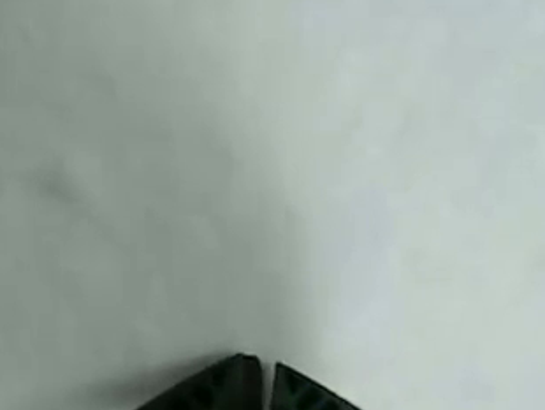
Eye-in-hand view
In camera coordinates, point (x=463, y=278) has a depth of 12.4 centimetres.
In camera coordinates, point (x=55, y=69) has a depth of 11.6 centimetres.
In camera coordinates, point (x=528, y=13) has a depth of 12.0 centimetres.
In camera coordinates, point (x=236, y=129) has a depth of 11.9 centimetres.
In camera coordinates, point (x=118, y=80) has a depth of 11.6 centimetres.
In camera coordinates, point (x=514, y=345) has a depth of 12.6 centimetres.
